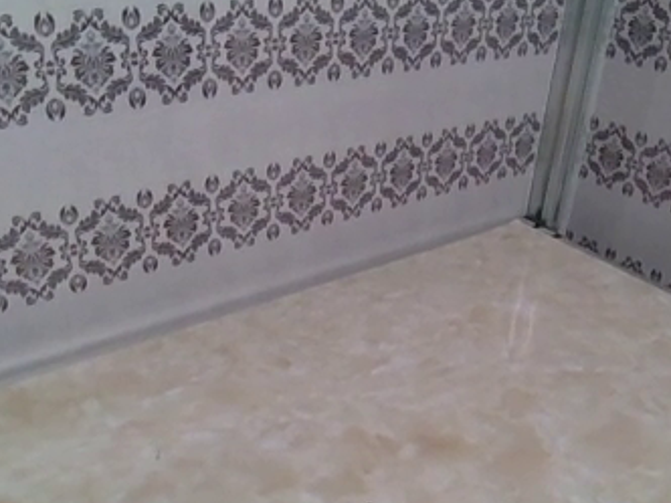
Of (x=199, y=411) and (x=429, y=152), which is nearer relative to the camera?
(x=199, y=411)

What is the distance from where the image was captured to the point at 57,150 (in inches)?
22.33

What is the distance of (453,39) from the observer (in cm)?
76.4

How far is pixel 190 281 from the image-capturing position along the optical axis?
67.5cm

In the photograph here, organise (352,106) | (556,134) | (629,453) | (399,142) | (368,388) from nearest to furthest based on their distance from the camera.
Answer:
1. (629,453)
2. (368,388)
3. (352,106)
4. (399,142)
5. (556,134)

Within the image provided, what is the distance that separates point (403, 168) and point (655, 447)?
36.5cm

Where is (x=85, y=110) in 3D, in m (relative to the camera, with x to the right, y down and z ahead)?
(-0.173, -0.097, 0.570)

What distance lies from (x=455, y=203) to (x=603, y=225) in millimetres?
182

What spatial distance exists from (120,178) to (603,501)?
0.408 meters

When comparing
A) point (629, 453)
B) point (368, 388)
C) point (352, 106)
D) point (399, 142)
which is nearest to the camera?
point (629, 453)

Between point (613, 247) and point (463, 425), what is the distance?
428mm

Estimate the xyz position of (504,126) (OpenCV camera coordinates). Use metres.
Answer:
(0.180, -0.131, 0.856)

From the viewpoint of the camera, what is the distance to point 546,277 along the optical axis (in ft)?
2.475

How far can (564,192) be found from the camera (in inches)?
36.03

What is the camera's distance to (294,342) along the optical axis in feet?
2.066

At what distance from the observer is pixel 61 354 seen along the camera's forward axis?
0.614 meters

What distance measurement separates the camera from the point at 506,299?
2.336ft

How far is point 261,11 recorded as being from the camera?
0.628m

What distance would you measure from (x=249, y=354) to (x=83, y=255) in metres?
0.145

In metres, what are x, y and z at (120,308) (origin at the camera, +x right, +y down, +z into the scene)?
(-0.172, 0.046, 0.642)

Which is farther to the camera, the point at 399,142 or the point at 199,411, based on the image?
the point at 399,142

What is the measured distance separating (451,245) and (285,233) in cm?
18.4

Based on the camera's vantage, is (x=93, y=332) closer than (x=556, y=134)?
Yes
